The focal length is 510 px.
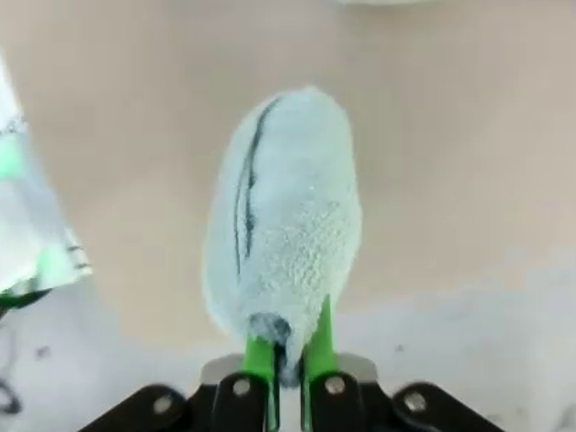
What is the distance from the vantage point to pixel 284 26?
43.7 cm

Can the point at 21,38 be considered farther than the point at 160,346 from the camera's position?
No

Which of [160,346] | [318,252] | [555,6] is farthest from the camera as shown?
[160,346]

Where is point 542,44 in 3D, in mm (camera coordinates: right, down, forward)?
(241, -159, 424)

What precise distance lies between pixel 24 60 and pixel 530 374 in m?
1.830

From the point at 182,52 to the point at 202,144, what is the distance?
0.090m

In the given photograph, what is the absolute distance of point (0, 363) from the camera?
1.808 m

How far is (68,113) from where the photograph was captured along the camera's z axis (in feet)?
1.577

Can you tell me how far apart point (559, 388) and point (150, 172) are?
5.977 feet

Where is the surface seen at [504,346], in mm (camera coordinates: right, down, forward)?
(745, 455, 1626)

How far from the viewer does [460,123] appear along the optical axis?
0.461m

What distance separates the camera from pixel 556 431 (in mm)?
1784

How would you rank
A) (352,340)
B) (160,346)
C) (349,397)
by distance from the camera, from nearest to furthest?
(349,397), (160,346), (352,340)

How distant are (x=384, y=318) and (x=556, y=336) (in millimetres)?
645

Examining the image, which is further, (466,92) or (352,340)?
(352,340)

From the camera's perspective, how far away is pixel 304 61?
0.449m

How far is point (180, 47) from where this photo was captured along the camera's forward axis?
0.450m

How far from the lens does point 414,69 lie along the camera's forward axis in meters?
0.444

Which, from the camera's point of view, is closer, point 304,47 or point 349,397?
point 349,397

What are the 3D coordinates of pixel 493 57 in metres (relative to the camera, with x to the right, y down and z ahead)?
(0.191, -0.145, 0.434)

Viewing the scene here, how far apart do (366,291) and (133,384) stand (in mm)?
1511

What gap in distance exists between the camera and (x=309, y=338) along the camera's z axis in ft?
0.421

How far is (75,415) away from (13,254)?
1.557 metres
